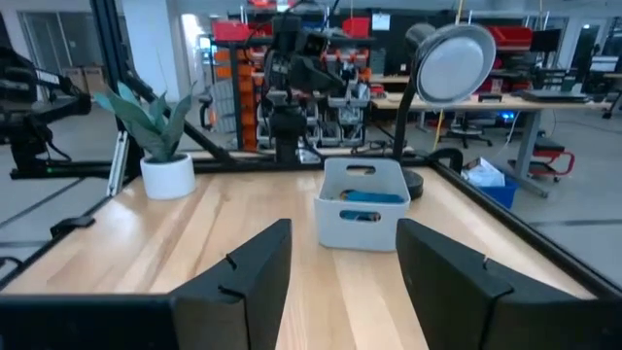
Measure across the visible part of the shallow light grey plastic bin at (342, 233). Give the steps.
Real span ~ 12.7 cm
Edge pixels: (315, 201), (408, 206)
Apparent span = sqrt((408 - 315)**2 + (206 - 201)**2) = 93 px
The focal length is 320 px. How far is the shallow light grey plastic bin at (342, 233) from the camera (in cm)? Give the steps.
Depth = focal length * real span / apparent span = 320 * 12.7 / 93 = 43.7 cm
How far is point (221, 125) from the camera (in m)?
2.956
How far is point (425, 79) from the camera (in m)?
0.480
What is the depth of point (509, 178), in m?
2.830
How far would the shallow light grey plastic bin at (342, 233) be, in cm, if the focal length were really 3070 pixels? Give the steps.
Depth = focal length * real span / apparent span = 3070 * 12.7 / 93 = 419.2 cm
